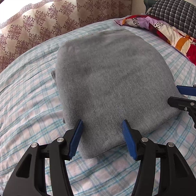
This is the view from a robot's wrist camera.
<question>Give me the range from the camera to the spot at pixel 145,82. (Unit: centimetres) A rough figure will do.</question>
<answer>13cm</answer>
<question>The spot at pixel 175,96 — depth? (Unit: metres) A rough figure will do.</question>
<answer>0.12m</answer>
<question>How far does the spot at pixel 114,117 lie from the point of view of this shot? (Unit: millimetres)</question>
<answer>118mm</answer>
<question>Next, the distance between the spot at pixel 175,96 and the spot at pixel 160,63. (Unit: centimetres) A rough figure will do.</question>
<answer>7cm</answer>
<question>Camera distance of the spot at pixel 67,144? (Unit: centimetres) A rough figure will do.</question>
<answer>7cm</answer>
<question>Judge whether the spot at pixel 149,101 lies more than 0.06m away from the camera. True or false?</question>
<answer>True</answer>
